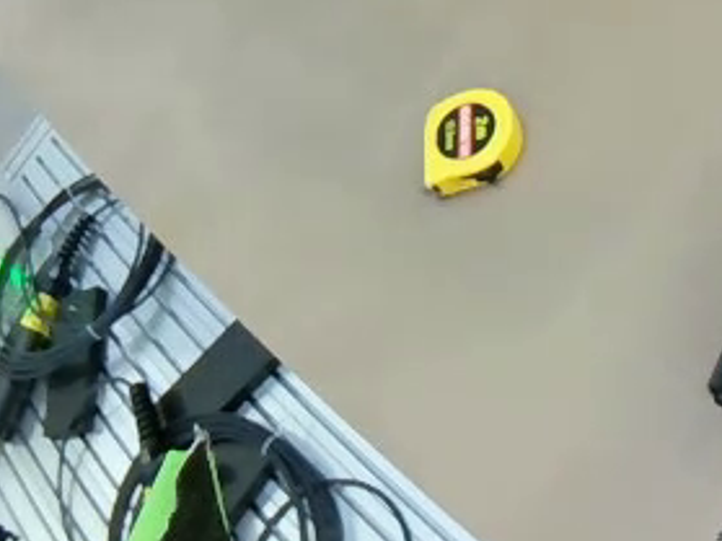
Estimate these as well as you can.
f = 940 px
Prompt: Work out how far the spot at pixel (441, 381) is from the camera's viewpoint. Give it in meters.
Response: 0.509 meters

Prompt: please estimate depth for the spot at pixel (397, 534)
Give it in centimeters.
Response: 65.5 centimeters

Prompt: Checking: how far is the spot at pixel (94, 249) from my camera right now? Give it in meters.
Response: 0.963 meters

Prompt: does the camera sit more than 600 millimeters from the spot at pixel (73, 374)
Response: Yes

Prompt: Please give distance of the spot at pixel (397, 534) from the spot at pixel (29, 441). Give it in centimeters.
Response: 44.2 centimeters

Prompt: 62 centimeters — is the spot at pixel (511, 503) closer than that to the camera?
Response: Yes

